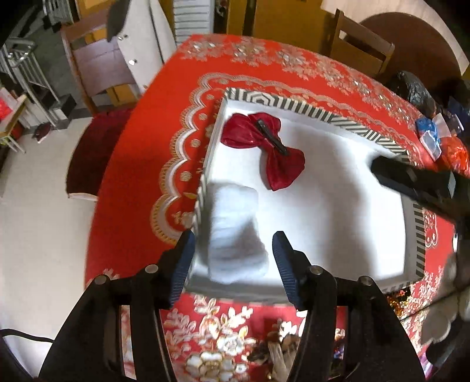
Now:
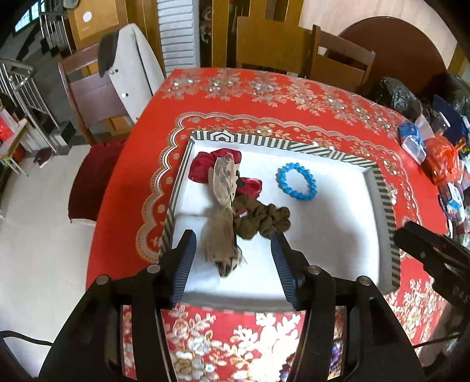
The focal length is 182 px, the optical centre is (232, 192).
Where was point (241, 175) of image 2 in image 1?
[282, 144]
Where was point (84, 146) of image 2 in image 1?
[84, 118]
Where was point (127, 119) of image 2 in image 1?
[133, 89]
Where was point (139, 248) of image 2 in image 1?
[156, 226]
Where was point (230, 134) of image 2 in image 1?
[270, 97]
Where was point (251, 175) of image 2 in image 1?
[292, 145]
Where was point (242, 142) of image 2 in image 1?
[282, 108]
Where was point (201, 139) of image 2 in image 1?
[235, 99]
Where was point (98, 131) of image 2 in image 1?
[100, 103]
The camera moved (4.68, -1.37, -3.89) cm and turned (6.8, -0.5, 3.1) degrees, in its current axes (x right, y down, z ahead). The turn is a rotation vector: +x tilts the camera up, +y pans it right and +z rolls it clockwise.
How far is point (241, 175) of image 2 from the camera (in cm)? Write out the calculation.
In image 1: (282, 144)
Lens distortion: small
Corrected for the turn = (282, 144) rotated by (-6.8, 0.5, -3.1) degrees = (280, 164)
Disparity in x = 280 - 241 = 39 px
Pixels from centre = 280 - 232 = 48 px
Depth = (focal length * move right - pixels from centre * move ahead) / disparity = (182 * 4.68 - 48 * (-3.89)) / 39 = (851.76 - (-186.72)) / 39 = 1038.48 / 39 = 26.6 cm
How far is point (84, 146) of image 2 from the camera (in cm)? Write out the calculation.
In image 1: (84, 118)
Lens distortion: too large to triangulate
Depth by eye: about 127.1 cm
